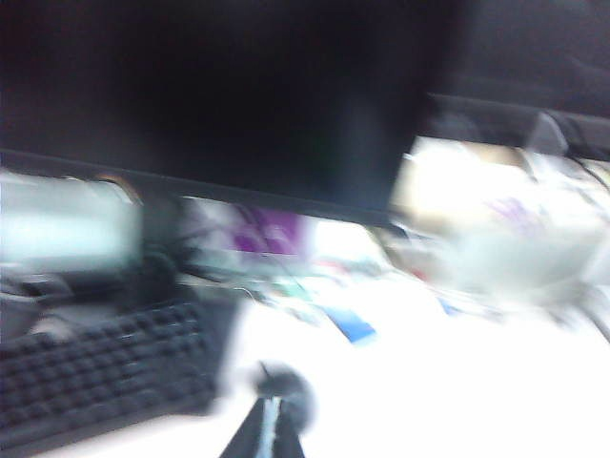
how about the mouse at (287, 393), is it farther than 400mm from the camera Yep
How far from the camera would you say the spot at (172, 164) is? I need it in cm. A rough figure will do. 42
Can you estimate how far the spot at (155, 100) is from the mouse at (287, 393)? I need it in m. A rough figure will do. 0.36
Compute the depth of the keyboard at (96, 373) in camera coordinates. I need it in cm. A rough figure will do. 49
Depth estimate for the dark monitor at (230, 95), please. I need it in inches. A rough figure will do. 15
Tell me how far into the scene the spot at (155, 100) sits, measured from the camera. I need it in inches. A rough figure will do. 15
